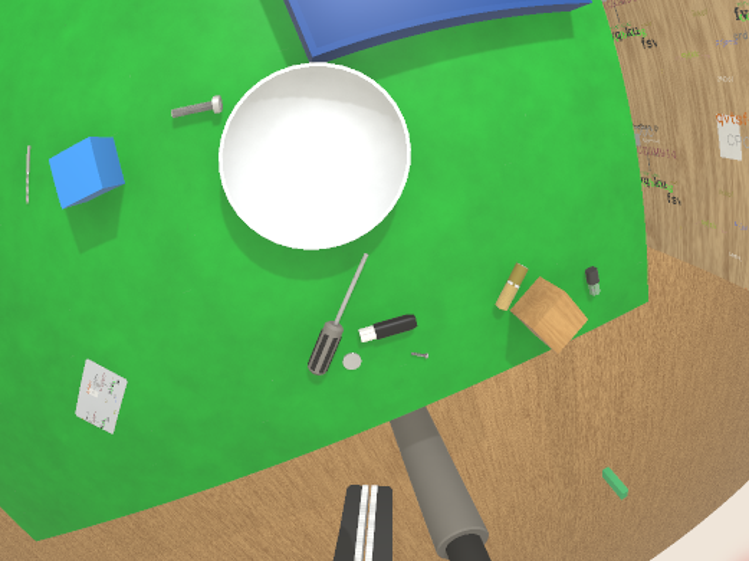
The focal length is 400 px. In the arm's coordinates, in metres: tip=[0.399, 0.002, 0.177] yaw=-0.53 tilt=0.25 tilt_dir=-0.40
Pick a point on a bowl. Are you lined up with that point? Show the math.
Bowl: at (314, 156)
Spot straight below the gripper: (323, 270)
Error right in the image ~ -0.005 m
Error up in the image ~ 0.104 m
Image right, in the arm's axes = (cos(yaw), sin(yaw)) = (cos(-0.53), sin(-0.53)) = (0.863, -0.506)
Image up, in the arm's axes = (-sin(yaw), cos(yaw)) = (0.506, 0.863)
Move = error right * image right + error up * image up = -0.005 * (0.863, -0.506) + 0.104 * (0.506, 0.863) = (0.048, 0.092) m
Goal = tip + move = (0.399, 0.002) + (0.048, 0.092) = (0.447, 0.094) m
Distance to move = sqrt(0.048**2 + 0.092**2) = 0.104 m
Lined up (within 0.02 m)? 0.104 >= 0.02, so no
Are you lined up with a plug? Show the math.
Plug: at (388, 327)
Spot straight below the gripper: (323, 270)
Error right in the image ~ 0.058 m
Error up in the image ~ -0.058 m
Image right, in the arm's axes = (cos(yaw), sin(yaw)) = (cos(-0.53), sin(-0.53)) = (0.863, -0.506)
Image up, in the arm's axes = (-sin(yaw), cos(yaw)) = (0.506, 0.863)
Move = error right * image right + error up * image up = 0.058 * (0.863, -0.506) + (-0.058) * (0.506, 0.863) = (0.021, -0.079) m
Goal = tip + move = (0.399, 0.002) + (0.021, -0.079) = (0.420, -0.077) m
Distance to move = sqrt(0.021**2 + (-0.079)**2) = 0.082 m
Lined up (within 0.02 m)? 0.082 >= 0.02, so no
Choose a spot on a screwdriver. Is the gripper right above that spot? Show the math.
Screwdriver: at (331, 334)
Spot straight below the gripper: (323, 270)
Error right in the image ~ 0.002 m
Error up in the image ~ -0.057 m
Image right, in the arm's axes = (cos(yaw), sin(yaw)) = (cos(-0.53), sin(-0.53)) = (0.863, -0.506)
Image up, in the arm's axes = (-sin(yaw), cos(yaw)) = (0.506, 0.863)
Move = error right * image right + error up * image up = 0.002 * (0.863, -0.506) + (-0.057) * (0.506, 0.863) = (-0.027, -0.050) m
Goal = tip + move = (0.399, 0.002) + (-0.027, -0.050) = (0.372, -0.048) m
Distance to move = sqrt((-0.027)**2 + (-0.050)**2) = 0.057 m
Lined up (within 0.02 m)? 0.057 >= 0.02, so no
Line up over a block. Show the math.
Block: at (549, 314)
Spot straight below the gripper: (323, 270)
Error right in the image ~ 0.212 m
Error up in the image ~ -0.040 m
Image right, in the arm's axes = (cos(yaw), sin(yaw)) = (cos(-0.53), sin(-0.53)) = (0.863, -0.506)
Image up, in the arm's axes = (-sin(yaw), cos(yaw)) = (0.506, 0.863)
Move = error right * image right + error up * image up = 0.212 * (0.863, -0.506) + (-0.040) * (0.506, 0.863) = (0.163, -0.142) m
Goal = tip + move = (0.399, 0.002) + (0.163, -0.142) = (0.562, -0.140) m
Distance to move = sqrt(0.163**2 + (-0.142)**2) = 0.216 m
Lined up to begin with (within 0.02 m)? 0.216 >= 0.02, so no
